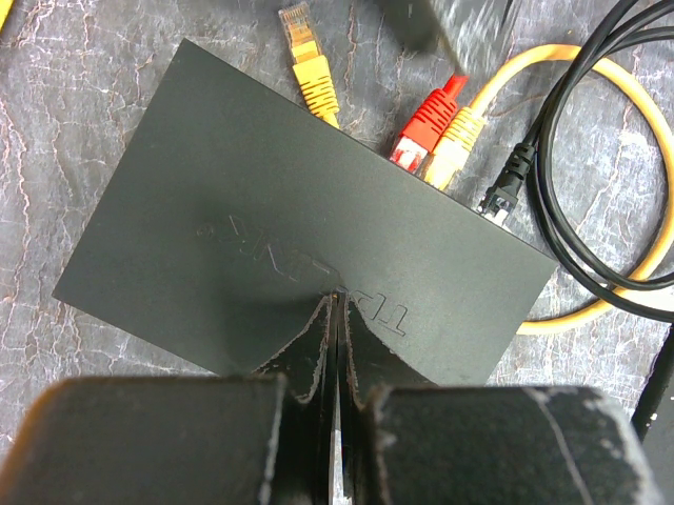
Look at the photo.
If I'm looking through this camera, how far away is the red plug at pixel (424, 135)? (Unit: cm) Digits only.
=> 15.4
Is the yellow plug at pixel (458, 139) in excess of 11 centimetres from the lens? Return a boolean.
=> true
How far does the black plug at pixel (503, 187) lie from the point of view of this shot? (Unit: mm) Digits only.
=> 162
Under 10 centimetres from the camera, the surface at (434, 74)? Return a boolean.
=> false
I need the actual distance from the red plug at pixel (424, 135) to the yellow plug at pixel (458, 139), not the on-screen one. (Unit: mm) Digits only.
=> 13
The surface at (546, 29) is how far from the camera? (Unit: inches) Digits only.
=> 7.3
